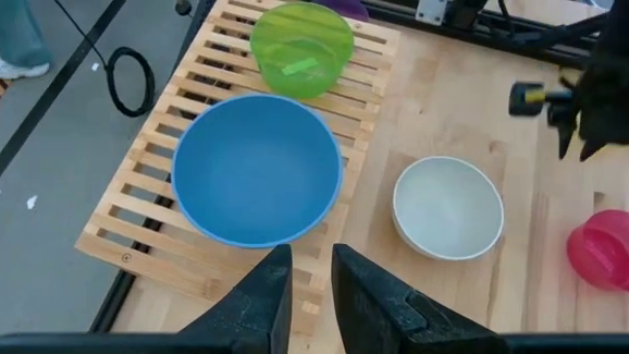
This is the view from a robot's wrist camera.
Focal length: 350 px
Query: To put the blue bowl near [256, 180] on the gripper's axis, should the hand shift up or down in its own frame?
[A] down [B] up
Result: A
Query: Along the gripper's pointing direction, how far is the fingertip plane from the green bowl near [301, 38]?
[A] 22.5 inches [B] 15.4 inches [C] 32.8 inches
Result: B
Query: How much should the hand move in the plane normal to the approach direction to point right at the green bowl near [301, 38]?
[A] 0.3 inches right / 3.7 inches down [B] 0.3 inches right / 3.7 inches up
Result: B
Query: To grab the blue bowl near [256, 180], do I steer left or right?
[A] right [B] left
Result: B
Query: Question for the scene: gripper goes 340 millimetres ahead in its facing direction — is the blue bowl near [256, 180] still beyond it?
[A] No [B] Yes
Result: A
